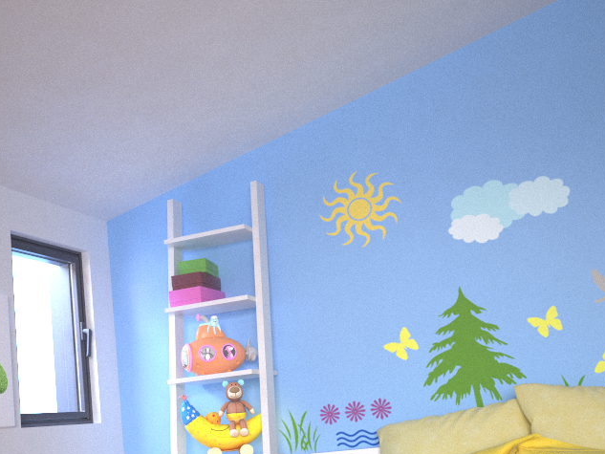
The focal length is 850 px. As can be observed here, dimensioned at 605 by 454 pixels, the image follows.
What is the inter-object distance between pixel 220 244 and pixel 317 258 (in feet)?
1.33

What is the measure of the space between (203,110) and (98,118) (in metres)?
0.38

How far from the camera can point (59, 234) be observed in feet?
10.5

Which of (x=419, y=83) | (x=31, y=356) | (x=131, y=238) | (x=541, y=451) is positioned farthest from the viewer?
(x=131, y=238)

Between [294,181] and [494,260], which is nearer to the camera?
[494,260]

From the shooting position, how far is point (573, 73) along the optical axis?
120 inches

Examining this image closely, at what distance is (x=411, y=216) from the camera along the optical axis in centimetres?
313

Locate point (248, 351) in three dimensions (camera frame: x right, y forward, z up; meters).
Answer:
(-0.20, 3.12, -0.46)

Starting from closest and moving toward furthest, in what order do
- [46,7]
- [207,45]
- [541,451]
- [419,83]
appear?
[46,7], [541,451], [207,45], [419,83]

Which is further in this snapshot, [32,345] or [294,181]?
[294,181]

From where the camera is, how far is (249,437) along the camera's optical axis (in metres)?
2.97

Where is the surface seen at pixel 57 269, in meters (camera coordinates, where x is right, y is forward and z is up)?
(-0.96, 3.26, -0.16)

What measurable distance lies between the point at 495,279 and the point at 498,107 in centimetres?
62

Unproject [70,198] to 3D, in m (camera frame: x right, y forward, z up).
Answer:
(-0.89, 3.22, 0.11)

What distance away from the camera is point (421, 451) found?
265 centimetres

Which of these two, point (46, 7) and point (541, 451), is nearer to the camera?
point (46, 7)

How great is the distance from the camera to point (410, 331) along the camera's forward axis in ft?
10.0

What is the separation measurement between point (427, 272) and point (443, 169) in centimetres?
38

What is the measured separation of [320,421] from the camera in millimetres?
3103

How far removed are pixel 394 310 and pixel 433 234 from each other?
1.01 ft

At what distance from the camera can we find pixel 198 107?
2901mm

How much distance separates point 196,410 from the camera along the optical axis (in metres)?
2.98

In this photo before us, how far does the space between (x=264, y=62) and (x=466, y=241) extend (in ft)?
3.14
